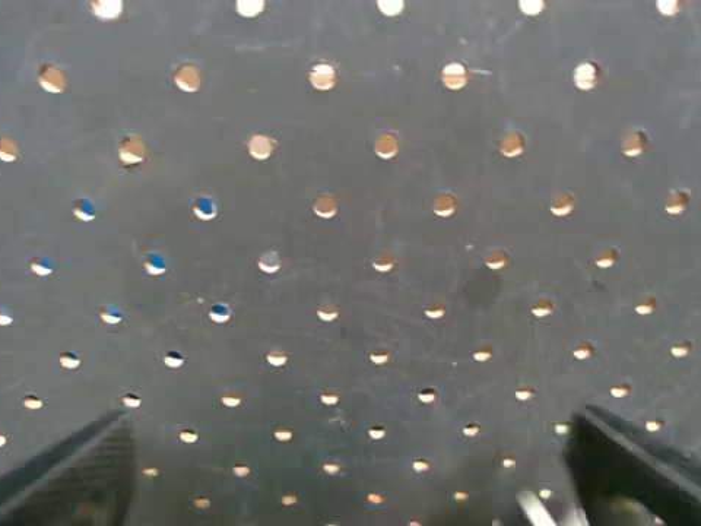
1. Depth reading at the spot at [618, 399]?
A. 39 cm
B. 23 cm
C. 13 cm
C
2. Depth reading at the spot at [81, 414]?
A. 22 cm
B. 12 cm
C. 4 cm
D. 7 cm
B
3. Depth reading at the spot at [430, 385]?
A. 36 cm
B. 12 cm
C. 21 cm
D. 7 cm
B
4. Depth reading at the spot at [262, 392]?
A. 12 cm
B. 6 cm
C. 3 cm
A
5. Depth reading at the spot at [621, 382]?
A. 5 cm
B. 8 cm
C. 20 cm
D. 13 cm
D
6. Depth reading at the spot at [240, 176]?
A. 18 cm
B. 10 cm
B
